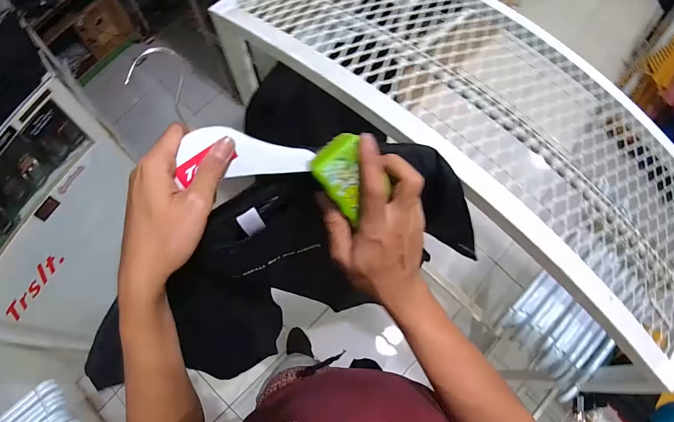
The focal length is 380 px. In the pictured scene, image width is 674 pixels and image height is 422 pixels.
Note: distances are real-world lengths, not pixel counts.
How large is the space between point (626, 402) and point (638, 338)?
0.636 meters

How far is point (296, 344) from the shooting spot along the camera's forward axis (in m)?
1.393

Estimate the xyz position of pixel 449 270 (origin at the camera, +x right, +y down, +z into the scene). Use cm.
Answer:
(48.7, 25.0, 156.4)

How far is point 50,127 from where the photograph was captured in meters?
0.668

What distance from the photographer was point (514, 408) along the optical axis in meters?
0.339

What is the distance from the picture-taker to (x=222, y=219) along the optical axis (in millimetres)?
357

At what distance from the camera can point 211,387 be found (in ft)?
4.286

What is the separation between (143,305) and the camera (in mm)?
262

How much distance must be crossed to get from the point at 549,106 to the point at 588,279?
0.266m

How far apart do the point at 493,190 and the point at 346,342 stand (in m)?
1.219

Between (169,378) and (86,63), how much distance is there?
2.281m

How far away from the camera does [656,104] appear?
49.16 inches

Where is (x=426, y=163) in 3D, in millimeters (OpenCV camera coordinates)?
(102, -56, 424)

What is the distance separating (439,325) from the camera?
373 millimetres

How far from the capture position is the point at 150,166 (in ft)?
0.865

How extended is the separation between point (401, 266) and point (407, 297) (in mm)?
37

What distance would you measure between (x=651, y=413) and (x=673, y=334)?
64.6 centimetres

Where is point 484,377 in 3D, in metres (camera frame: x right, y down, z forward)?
(0.160, 0.175, 0.355)
